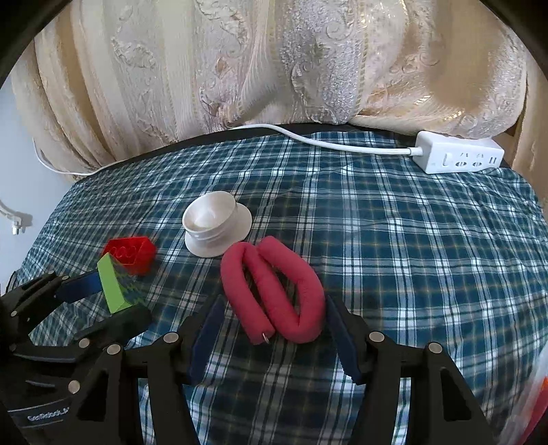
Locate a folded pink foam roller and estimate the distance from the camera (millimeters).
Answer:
(274, 284), 126 millimeters

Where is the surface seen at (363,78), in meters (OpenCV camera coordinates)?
(0.104, -0.191, 0.177)

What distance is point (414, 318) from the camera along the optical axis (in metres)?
0.109

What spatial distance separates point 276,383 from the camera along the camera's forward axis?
0.334 feet

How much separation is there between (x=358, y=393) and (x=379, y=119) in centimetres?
29.8

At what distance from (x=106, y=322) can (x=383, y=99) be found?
367mm

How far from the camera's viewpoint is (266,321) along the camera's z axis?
110 mm

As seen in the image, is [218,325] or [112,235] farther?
[112,235]

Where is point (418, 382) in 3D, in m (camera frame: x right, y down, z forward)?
(0.054, 0.054, 0.053)

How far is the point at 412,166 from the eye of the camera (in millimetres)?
205

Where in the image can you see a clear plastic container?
(534, 393)

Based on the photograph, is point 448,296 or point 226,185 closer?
point 448,296

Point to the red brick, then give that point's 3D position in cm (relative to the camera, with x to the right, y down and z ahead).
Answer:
(132,253), at (-13.5, 1.2, 16.7)

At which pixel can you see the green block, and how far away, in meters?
(113, 287), 0.104 meters

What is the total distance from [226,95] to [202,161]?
0.386 feet

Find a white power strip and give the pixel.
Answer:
(459, 157)

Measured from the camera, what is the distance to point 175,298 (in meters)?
0.149

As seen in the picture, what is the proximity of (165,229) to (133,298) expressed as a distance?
11.0 cm

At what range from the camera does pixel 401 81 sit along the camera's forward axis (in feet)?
0.639

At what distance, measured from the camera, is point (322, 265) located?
0.147 meters

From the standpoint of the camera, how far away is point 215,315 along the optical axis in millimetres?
101

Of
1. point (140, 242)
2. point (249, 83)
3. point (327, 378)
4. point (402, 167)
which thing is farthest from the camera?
point (249, 83)
